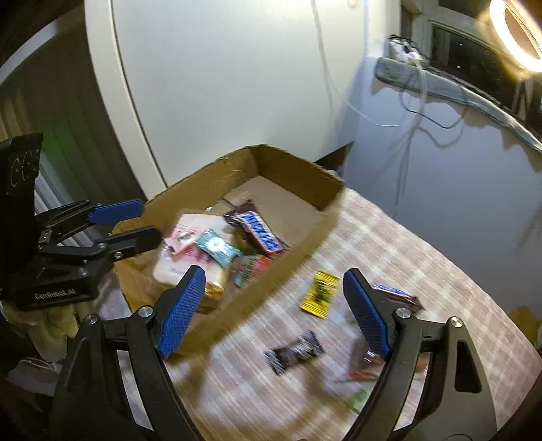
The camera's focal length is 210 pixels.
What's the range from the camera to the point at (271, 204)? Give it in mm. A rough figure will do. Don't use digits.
Three hundred two millimetres.
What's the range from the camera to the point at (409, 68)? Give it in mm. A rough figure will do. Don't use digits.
Three hundred seventy-five millimetres.
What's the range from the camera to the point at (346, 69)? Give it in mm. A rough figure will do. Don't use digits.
Four hundred fifty-two millimetres.
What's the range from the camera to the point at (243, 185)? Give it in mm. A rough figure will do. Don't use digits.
Three hundred thirty-three millimetres.
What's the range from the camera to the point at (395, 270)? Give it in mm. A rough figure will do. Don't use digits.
Two hundred seventeen millimetres.
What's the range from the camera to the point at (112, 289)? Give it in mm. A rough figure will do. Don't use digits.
Two hundred thirteen millimetres.
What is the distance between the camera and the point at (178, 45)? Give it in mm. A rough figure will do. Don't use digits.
Two hundred nine millimetres.
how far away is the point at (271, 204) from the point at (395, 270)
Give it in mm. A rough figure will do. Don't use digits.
One hundred ninety-three millimetres.
